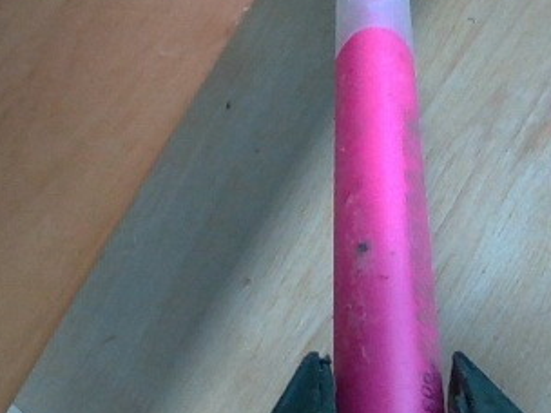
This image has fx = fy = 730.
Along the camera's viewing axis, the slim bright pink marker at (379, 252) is 107 mm out.
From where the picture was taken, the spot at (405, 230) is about 109 mm away.
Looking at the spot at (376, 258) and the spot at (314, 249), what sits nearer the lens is the spot at (376, 258).
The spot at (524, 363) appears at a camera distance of 209 mm.
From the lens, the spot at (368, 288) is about 104 mm away.
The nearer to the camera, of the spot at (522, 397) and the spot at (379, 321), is the spot at (379, 321).
